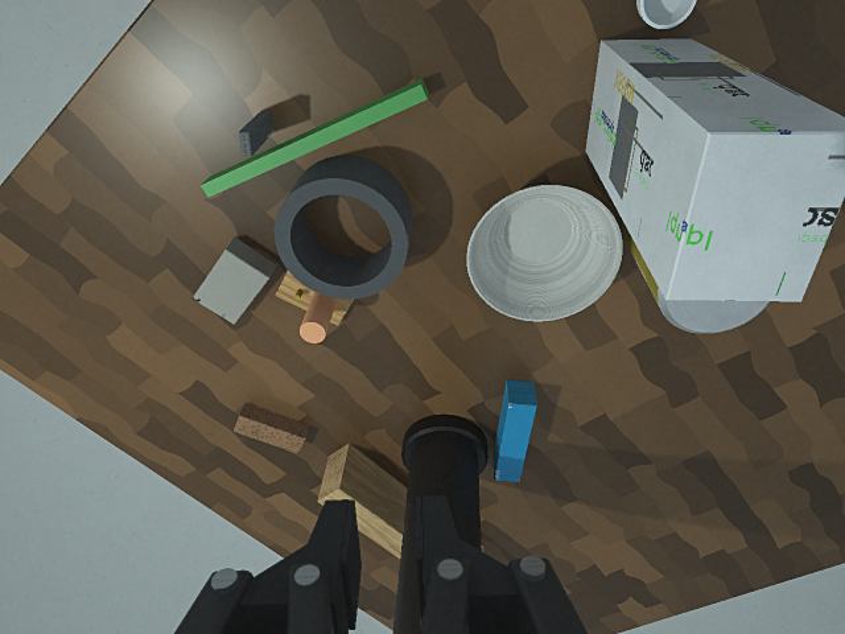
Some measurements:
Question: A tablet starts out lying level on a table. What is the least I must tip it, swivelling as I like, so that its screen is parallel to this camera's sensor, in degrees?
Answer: 35

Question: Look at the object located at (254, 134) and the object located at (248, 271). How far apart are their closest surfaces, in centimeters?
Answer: 9.6

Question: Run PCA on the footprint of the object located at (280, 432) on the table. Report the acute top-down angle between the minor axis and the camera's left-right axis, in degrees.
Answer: 70

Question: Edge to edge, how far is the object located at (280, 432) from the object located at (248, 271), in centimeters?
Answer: 11.6

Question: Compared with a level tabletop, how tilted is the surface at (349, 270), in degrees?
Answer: 90

